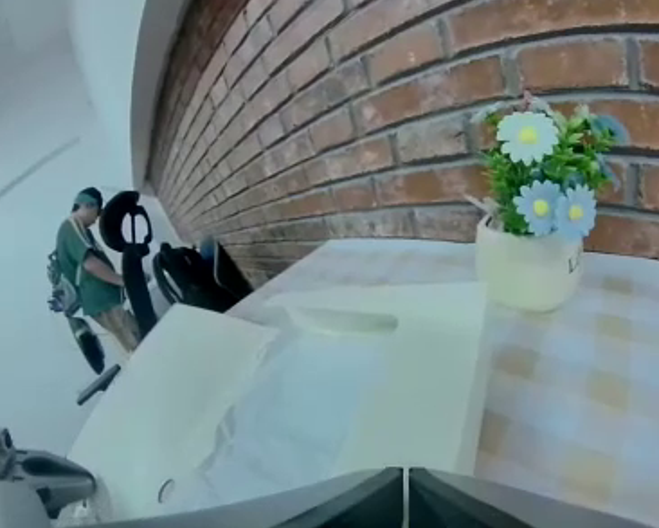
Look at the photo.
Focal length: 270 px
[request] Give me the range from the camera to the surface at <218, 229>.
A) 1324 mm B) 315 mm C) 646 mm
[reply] A)
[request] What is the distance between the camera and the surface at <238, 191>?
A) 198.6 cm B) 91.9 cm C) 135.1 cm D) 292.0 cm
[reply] B)
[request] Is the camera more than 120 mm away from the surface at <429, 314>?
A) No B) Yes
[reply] B)
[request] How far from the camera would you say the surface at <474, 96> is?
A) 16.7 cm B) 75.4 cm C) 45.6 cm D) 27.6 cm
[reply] D)
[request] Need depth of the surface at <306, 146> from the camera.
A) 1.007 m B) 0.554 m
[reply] B)
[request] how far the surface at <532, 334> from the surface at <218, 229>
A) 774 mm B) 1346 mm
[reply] B)
